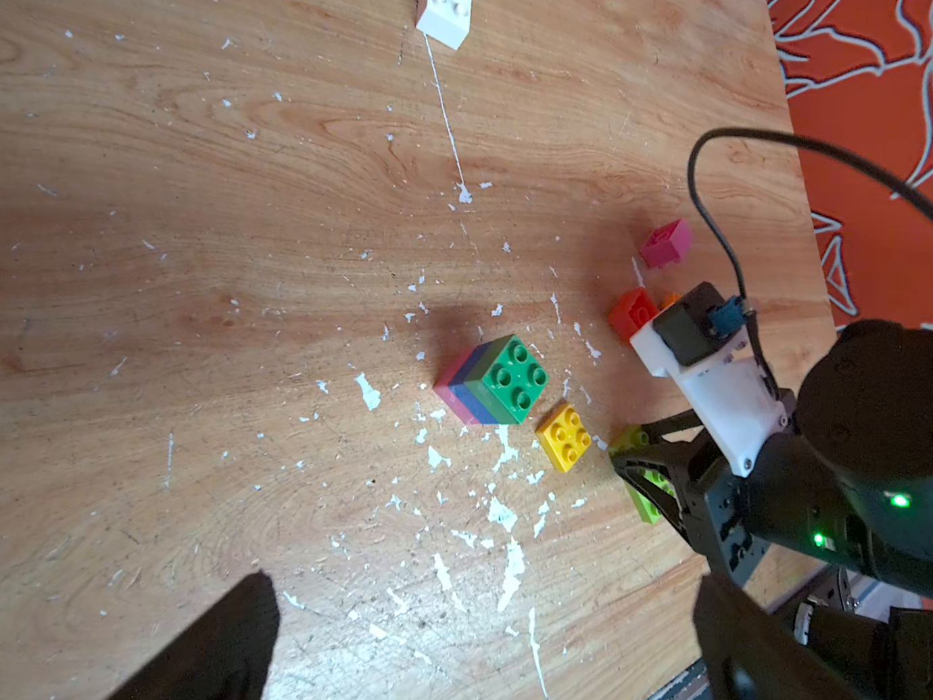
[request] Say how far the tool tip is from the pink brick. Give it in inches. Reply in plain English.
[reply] Around 13.4 inches to the pink brick.
